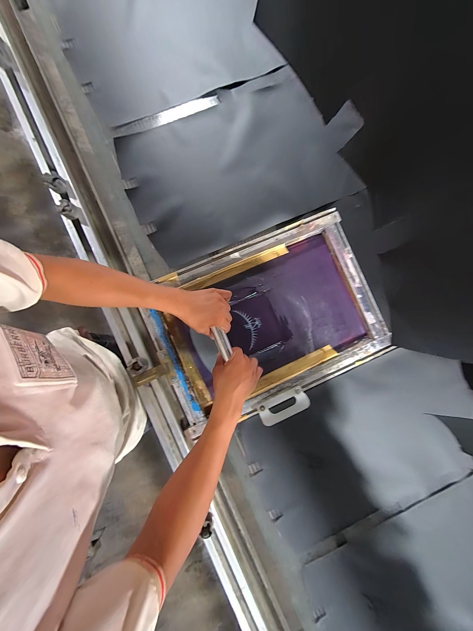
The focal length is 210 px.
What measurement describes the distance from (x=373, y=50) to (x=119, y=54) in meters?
0.71

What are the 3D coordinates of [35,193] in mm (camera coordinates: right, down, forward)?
(-1249, -760, 1373)

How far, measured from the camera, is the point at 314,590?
54.4 cm

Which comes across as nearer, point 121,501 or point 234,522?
point 234,522

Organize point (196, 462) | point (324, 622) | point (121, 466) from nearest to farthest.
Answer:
point (196, 462) < point (324, 622) < point (121, 466)

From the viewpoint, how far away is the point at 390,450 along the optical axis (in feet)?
1.83

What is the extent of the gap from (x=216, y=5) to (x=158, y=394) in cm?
108.2

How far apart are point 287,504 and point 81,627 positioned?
48.1 centimetres

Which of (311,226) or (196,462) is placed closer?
(196,462)

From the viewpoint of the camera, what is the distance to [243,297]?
1.832 feet

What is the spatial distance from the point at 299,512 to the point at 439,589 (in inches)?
15.76

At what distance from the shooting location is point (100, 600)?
0.684 ft

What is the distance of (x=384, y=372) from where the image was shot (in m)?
0.55

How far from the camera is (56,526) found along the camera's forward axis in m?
0.21

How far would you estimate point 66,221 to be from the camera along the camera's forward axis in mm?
515

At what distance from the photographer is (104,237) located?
22.05 inches

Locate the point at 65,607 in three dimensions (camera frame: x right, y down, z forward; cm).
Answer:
(-15.4, 26.5, 19.4)

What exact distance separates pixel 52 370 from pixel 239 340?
36.5cm

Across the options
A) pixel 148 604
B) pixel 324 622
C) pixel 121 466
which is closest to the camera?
pixel 148 604

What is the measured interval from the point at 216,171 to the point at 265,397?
23.60 inches

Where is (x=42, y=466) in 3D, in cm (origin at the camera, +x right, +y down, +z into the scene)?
(-19.0, 14.9, 21.3)

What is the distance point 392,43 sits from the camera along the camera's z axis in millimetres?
232

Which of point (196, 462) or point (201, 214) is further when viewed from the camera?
point (201, 214)
